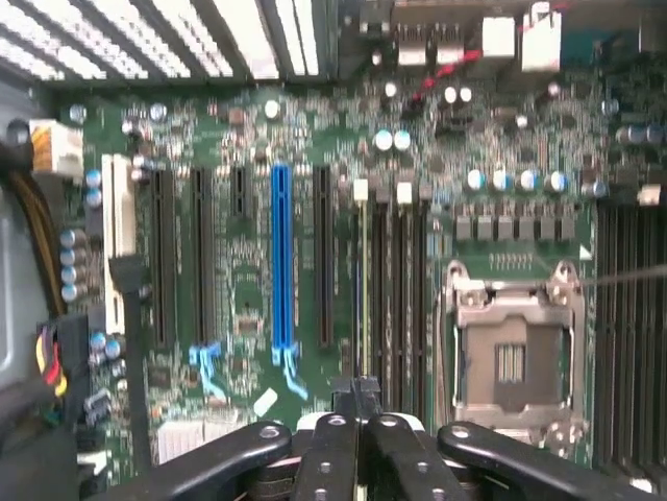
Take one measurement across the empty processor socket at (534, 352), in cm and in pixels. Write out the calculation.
True size ≈ 6.8 cm
Opposite edges: (452, 354), (583, 352)
Apparent size = √((583 - 452)² + (354 - 352)²) = 131 px
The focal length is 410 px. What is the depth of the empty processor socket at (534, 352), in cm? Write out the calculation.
Depth = focal length × true size / apparent size = 410 × 6.8 / 131 = 21.3 cm
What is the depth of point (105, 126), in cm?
21.0
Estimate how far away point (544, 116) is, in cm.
20.6
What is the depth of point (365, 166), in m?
0.208
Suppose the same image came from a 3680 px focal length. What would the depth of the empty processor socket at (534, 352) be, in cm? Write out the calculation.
Depth = focal length × true size / apparent size = 3680 × 6.8 / 131 = 191.0 cm
